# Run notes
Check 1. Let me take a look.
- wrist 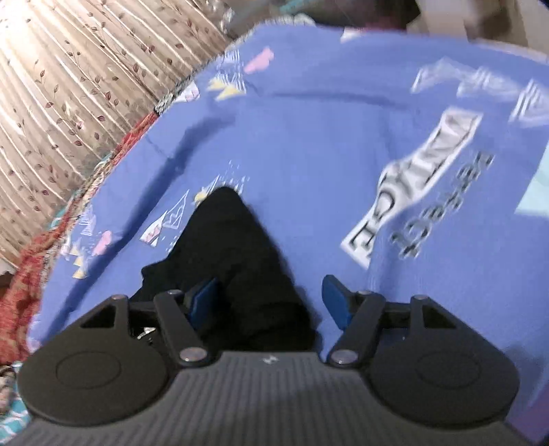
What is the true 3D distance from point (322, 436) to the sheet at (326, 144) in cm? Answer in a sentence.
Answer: The distance is about 24.9 cm.
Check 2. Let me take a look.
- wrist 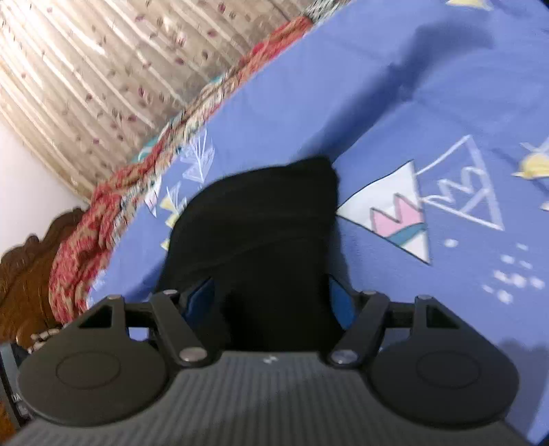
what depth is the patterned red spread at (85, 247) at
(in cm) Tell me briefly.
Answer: About 65.0 cm.
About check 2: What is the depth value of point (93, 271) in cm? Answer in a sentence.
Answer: That's 63.9 cm.
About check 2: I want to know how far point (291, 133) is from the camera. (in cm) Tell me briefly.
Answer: 27.5 cm, roughly.
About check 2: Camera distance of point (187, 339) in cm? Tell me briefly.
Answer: About 6.2 cm from the camera.
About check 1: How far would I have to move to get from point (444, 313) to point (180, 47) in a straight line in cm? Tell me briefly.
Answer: Estimated: 131.3 cm.
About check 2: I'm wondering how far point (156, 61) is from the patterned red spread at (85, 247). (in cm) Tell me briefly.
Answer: 76.6 cm or so.
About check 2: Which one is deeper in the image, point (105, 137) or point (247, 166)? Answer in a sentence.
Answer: It's point (105, 137).
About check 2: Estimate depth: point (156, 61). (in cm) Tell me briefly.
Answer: Depth: 81.5 cm.
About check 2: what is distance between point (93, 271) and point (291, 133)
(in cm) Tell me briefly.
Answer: Looks like 72.9 cm.
